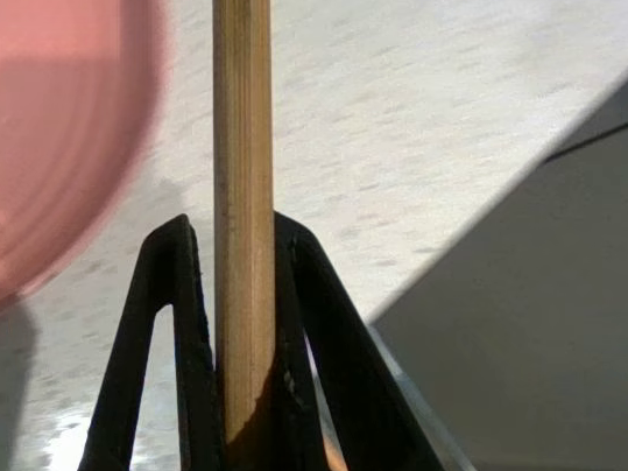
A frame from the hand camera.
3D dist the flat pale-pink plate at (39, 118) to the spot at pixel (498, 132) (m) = 0.182
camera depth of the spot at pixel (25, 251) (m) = 0.212
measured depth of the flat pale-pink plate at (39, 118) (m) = 0.224
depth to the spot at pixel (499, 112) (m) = 0.323
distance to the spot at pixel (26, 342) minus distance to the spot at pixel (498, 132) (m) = -0.110
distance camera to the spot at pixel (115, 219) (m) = 0.234
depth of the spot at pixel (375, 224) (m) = 0.281
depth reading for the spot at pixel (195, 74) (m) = 0.262
